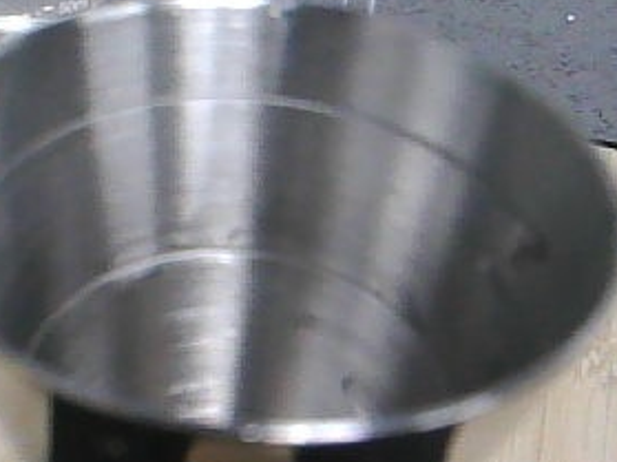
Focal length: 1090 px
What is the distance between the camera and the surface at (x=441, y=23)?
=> around 15.0 inches
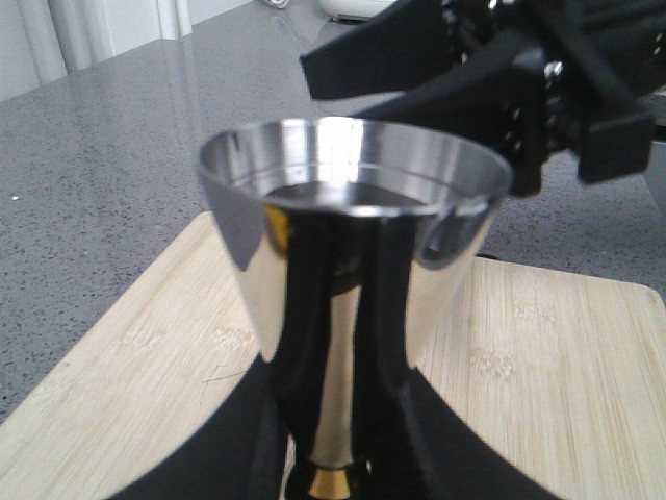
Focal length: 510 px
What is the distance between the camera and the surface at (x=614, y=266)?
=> around 13.2 inches
